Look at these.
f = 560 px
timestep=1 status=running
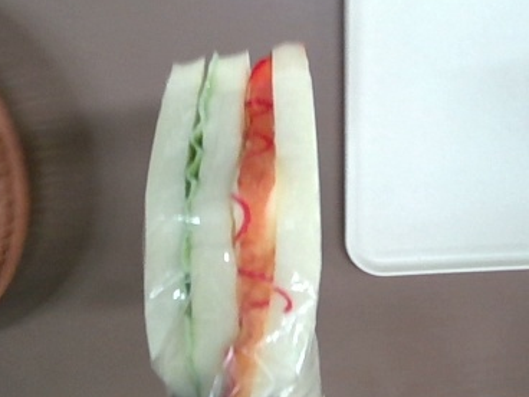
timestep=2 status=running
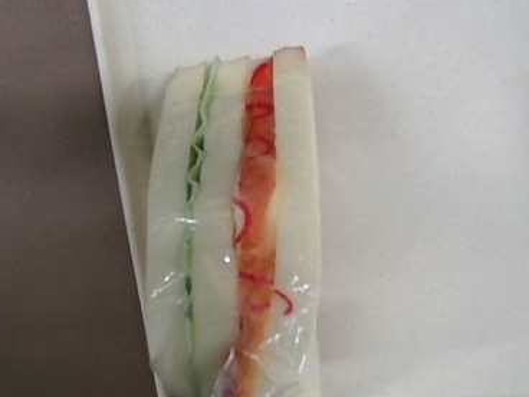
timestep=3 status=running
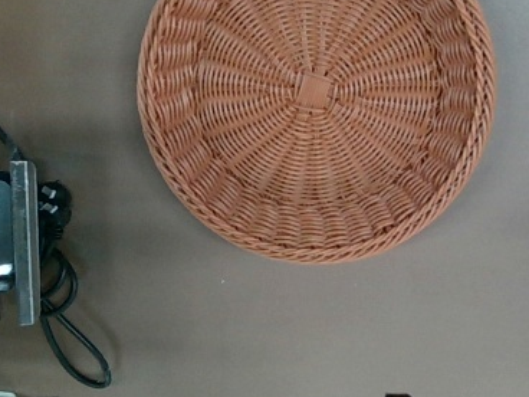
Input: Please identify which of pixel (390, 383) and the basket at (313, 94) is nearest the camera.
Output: The basket at (313, 94).
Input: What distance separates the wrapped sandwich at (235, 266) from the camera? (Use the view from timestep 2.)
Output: 142mm.
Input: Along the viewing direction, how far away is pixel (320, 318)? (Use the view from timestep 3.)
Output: 575mm.
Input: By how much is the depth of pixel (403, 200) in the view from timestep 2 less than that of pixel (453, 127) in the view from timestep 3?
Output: 243mm.
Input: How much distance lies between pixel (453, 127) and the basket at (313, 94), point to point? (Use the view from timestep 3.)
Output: 124mm.
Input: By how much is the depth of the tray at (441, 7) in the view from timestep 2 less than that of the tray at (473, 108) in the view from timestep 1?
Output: 235mm.
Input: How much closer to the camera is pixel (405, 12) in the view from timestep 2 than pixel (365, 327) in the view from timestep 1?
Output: 294mm.
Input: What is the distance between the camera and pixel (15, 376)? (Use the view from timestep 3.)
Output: 638mm.
